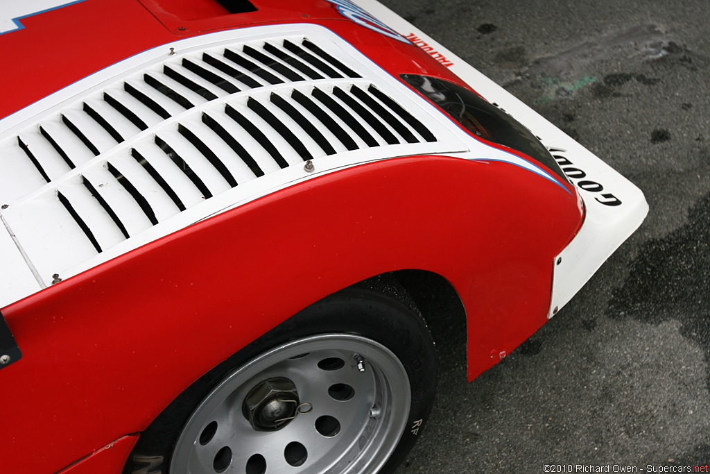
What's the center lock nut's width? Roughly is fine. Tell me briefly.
The center lock nut: about 10 centimeters.

